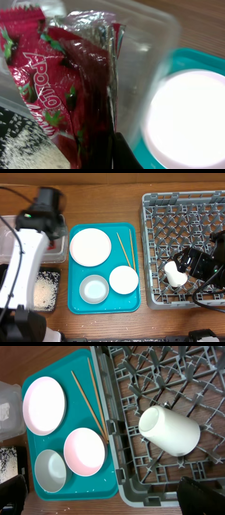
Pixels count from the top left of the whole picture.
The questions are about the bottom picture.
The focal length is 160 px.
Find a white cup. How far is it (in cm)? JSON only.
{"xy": [168, 431], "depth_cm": 25.0}
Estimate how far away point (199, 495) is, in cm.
7.4
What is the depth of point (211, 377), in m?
0.310
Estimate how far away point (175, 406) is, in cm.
34.4
